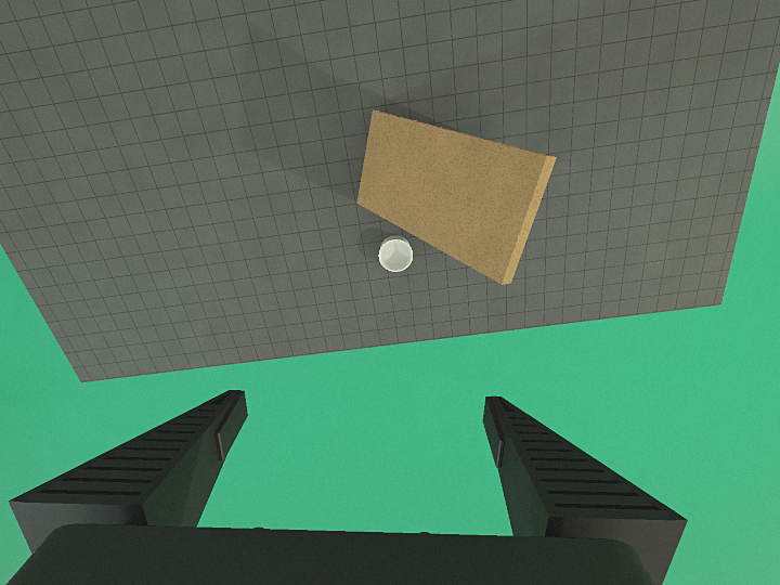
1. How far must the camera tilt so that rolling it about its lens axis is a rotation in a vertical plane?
65 degrees
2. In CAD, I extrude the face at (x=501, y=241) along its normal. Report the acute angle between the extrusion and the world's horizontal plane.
37 degrees
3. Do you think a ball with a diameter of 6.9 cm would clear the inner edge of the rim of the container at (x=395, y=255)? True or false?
false
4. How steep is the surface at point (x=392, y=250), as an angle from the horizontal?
0 degrees
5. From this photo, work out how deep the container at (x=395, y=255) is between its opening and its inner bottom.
1.8 cm
